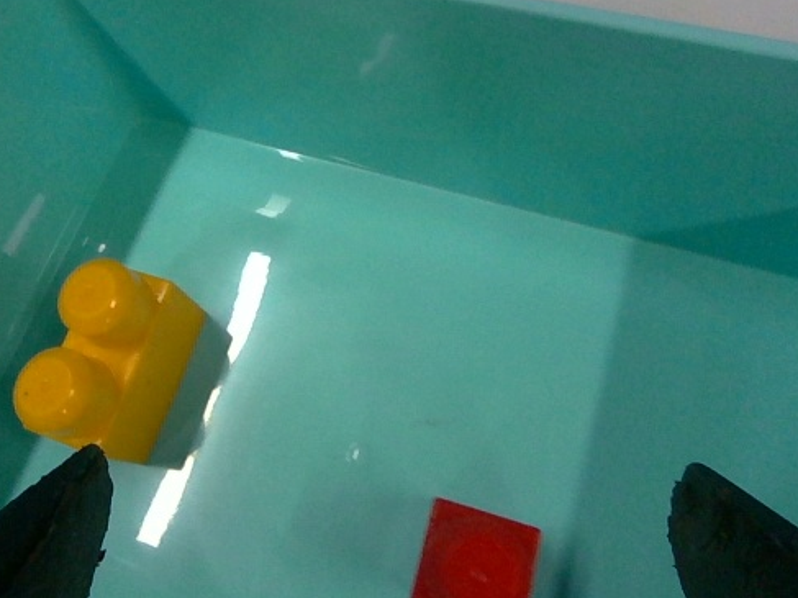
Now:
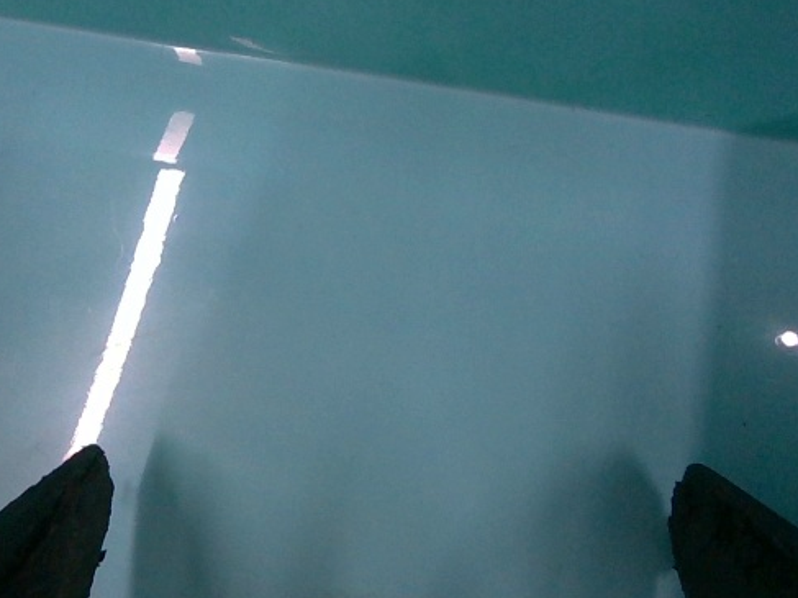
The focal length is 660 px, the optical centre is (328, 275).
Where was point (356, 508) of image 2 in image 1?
[450, 363]
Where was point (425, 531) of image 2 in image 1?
[480, 376]
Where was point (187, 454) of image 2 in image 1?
[374, 331]
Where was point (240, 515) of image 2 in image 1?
[396, 360]
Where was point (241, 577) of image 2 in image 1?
[394, 386]
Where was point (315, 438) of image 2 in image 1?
[434, 330]
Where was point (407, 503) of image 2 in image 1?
[473, 363]
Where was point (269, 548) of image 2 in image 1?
[408, 375]
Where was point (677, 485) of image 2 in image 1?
on the gripper
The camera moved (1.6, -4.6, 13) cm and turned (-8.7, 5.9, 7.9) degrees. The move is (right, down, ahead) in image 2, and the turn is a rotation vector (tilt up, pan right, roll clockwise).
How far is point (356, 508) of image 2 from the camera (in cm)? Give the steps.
In image 1: (450, 363)
Lens distortion: small
Corrected for the turn = (450, 363) rotated by (8.7, -5.9, -7.9) degrees = (384, 249)
Parallax in y = 249 − 508 = -259 px
Pixels from centre = 249 − 275 = -26 px
Depth = (focal length × move down − pixels from centre × move ahead) / parallax = (660 × (-4.6) − (-26) × 13) / (-259) = (-3036 − (-338)) / (-259) = -2698 / (-259) = 10.4 cm
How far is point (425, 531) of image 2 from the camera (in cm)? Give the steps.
In image 1: (480, 376)
Lens distortion: small
Corrected for the turn = (480, 376) rotated by (8.7, -5.9, -7.9) degrees = (414, 258)
Parallax in y = 258 − 531 = -273 px
Pixels from centre = 258 − 275 = -17 px
Depth = (focal length × move down − pixels from centre × move ahead) / parallax = (660 × (-4.6) − (-17) × 13) / (-273) = (-3036 − (-221)) / (-273) = -2815 / (-273) = 10.3 cm
